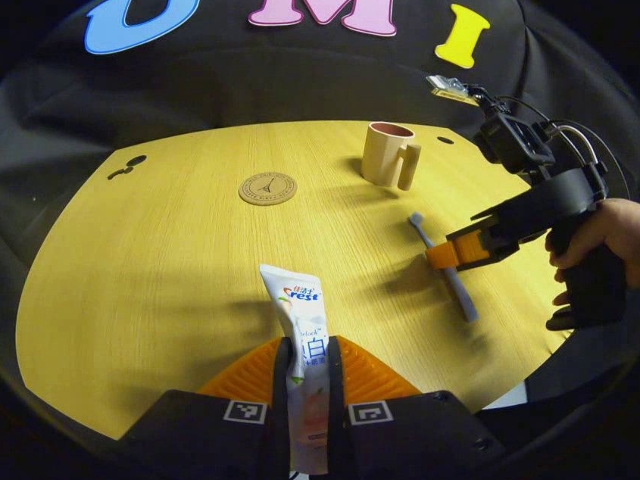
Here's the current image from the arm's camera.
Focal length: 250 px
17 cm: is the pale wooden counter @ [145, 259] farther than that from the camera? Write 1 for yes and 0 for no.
1
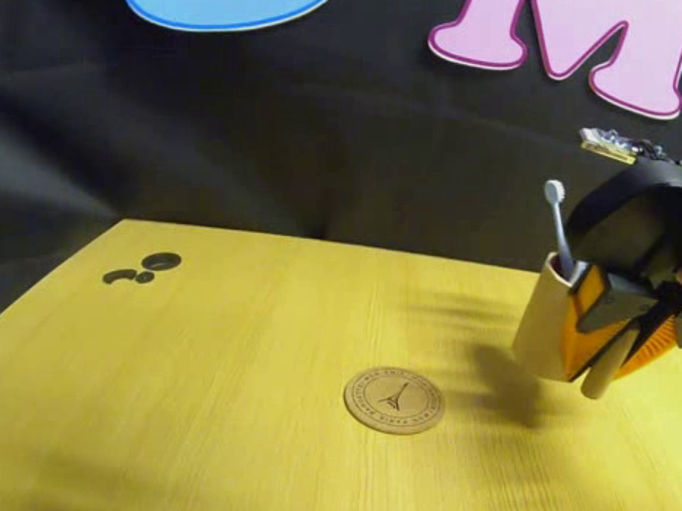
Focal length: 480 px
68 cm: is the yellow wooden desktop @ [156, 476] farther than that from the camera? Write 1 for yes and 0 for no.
0
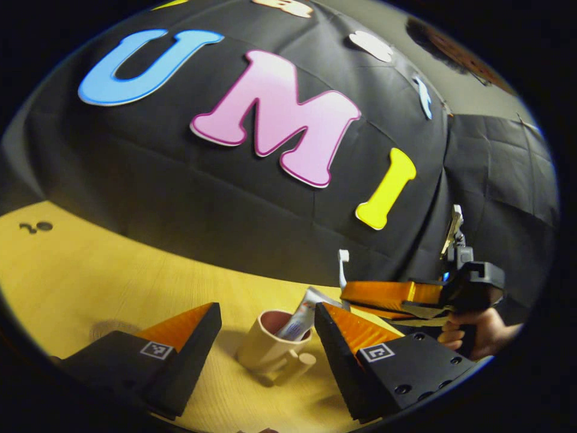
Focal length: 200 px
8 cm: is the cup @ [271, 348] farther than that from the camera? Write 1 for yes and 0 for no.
1
